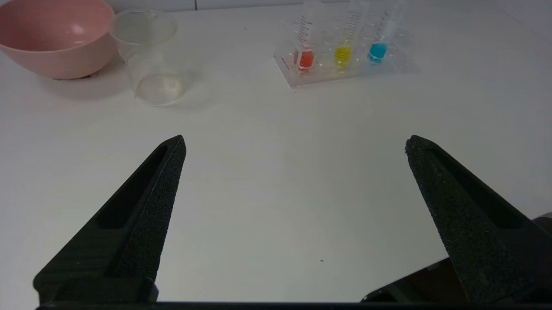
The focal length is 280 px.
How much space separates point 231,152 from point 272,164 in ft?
0.185

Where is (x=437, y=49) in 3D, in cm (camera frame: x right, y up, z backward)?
(33.3, 21.8, -57.4)

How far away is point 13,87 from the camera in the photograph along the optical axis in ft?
1.238

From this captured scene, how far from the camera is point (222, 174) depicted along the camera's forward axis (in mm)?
352

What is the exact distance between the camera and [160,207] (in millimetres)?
92

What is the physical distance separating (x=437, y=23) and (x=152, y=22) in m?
0.603

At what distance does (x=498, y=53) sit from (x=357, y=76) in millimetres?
359

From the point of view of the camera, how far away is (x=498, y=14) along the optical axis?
2.283ft

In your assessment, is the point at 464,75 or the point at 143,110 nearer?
the point at 143,110

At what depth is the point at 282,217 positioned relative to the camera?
1.087ft

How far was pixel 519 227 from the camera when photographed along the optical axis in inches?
2.90

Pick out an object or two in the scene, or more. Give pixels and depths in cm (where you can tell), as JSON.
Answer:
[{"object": "yellow tube", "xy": [342, 54], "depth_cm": 48.7}, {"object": "red tube", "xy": [305, 57], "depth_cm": 46.8}, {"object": "beaker", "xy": [150, 54]}]

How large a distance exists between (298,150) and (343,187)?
0.079m

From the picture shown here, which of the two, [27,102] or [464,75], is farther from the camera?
[464,75]

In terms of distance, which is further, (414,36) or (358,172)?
(414,36)

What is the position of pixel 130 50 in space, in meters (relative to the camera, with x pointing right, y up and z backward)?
(-0.184, 0.132, -0.349)

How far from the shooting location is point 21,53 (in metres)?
0.325

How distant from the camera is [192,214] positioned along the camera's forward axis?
0.318 m
